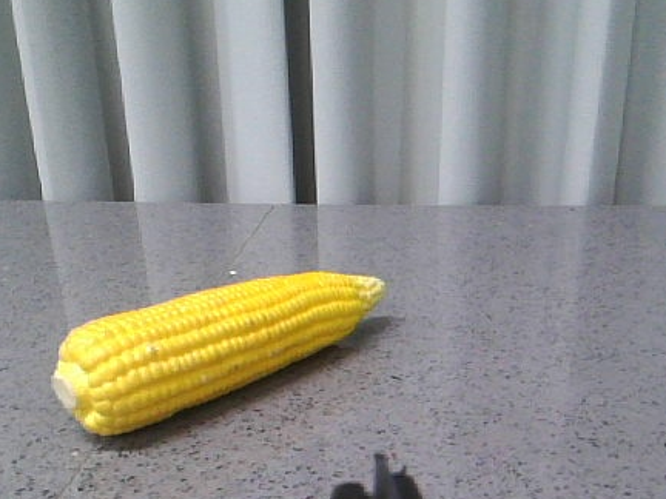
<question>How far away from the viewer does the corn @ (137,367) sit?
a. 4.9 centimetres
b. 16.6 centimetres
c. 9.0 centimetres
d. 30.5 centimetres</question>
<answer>d</answer>
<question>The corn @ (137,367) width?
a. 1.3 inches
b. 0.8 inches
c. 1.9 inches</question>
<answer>c</answer>
